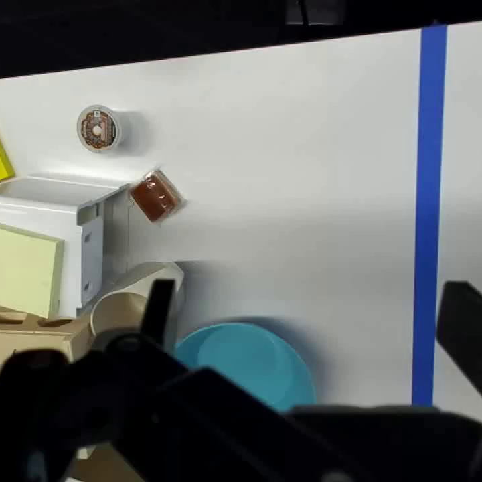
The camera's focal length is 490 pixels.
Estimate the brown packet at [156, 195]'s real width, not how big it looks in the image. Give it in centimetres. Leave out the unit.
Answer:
4.9
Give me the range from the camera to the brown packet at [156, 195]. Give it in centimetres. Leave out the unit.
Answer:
56.5
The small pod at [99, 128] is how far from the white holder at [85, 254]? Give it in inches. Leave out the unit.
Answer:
5.6
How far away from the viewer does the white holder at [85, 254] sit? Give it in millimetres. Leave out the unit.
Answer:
474
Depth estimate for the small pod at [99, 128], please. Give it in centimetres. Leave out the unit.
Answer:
52.2
